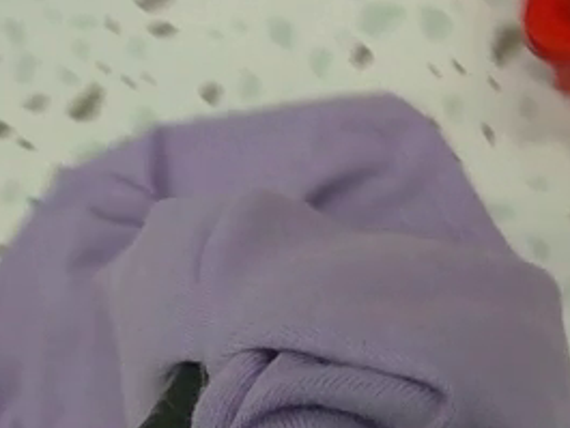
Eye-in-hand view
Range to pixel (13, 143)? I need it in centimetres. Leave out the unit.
48.2
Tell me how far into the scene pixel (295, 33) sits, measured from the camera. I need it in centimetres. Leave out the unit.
46.2
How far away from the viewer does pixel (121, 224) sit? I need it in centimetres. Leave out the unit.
44.1
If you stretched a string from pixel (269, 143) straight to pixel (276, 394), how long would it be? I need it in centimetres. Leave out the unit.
34.7
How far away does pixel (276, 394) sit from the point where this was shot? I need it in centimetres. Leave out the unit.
10.2
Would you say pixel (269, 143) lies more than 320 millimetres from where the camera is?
yes
